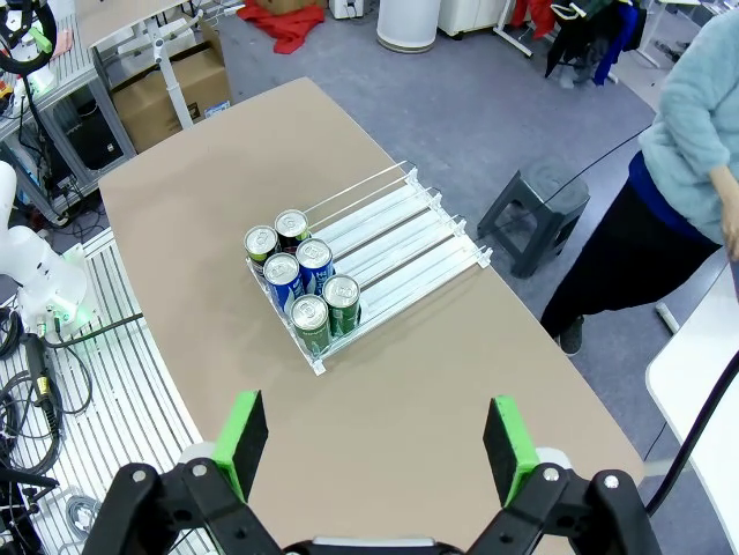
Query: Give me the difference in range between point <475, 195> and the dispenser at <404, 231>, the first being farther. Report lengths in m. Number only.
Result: 1.17
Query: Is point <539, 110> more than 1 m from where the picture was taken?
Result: Yes.
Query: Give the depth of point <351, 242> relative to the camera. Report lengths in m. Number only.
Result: 0.76
